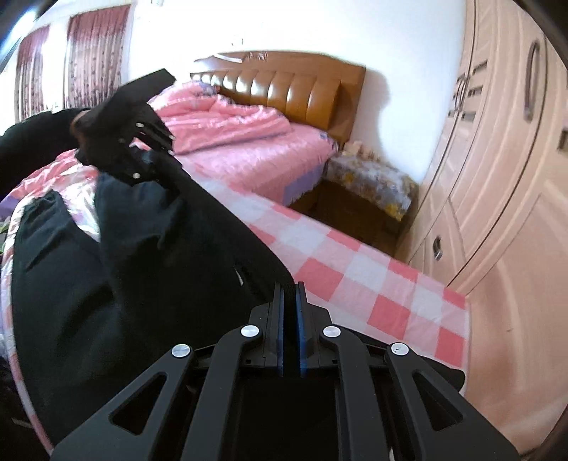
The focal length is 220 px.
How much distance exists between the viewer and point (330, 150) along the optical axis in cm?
128.2

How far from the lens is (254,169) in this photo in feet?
2.647

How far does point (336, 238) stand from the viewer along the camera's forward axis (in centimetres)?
36.1

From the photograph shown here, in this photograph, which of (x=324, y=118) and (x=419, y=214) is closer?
(x=419, y=214)

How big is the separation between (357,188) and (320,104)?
64.7cm

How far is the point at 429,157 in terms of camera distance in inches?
48.84

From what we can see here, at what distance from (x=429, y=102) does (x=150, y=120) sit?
1572mm

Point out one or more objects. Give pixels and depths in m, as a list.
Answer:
- pink-and-white checked sheet (355, 262): 0.324 m

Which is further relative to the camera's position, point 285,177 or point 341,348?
point 285,177

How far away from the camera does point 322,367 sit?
0.206ft

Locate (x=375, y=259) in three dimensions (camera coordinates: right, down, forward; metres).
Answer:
(0.146, 0.040, 0.335)

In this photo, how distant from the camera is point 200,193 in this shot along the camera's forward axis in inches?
6.99

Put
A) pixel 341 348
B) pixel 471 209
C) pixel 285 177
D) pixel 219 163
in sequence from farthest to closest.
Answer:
pixel 285 177 → pixel 219 163 → pixel 471 209 → pixel 341 348

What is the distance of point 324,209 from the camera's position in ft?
4.765

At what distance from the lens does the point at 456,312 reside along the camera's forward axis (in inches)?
10.31

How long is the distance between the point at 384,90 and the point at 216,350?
5.454 feet

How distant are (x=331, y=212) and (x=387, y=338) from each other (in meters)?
1.251

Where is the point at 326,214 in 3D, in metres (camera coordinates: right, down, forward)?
(0.270, -0.143, 1.466)
